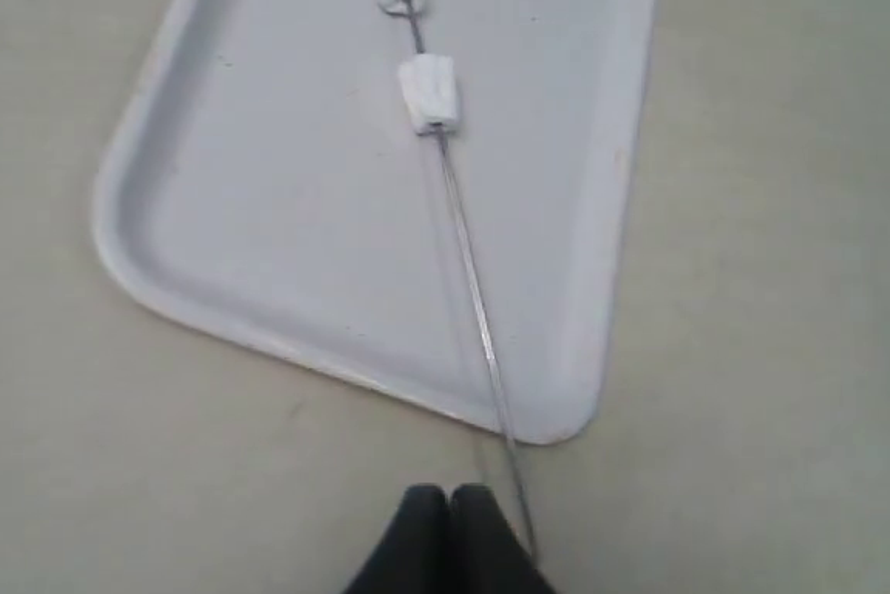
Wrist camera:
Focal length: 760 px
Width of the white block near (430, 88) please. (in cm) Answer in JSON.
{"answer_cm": 2.1}
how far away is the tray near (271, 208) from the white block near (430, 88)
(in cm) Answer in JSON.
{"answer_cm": 8.6}
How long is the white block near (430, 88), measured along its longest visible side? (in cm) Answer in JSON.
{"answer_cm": 3.0}
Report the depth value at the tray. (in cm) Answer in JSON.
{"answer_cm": 25.4}
